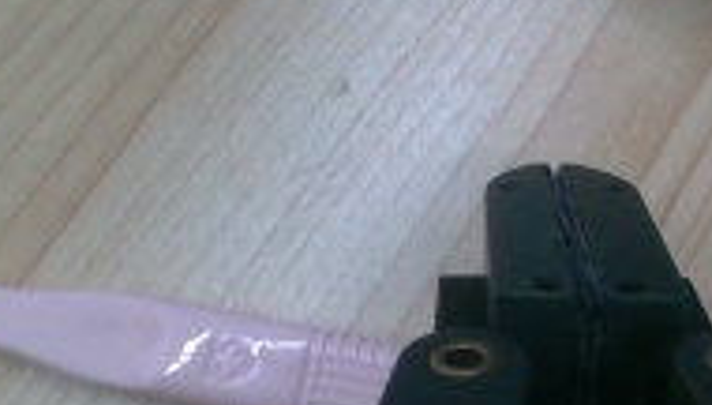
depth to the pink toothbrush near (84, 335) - 0.116m
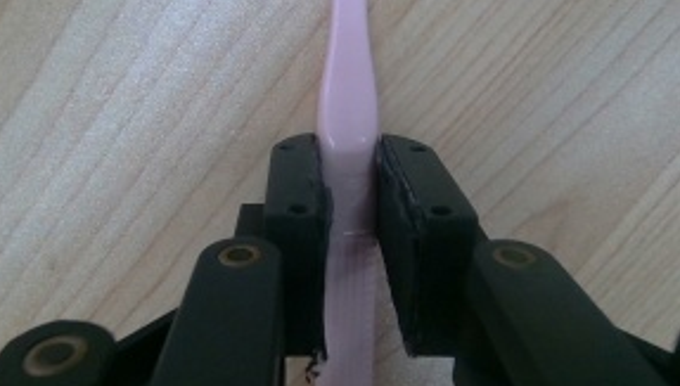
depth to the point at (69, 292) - 0.111m
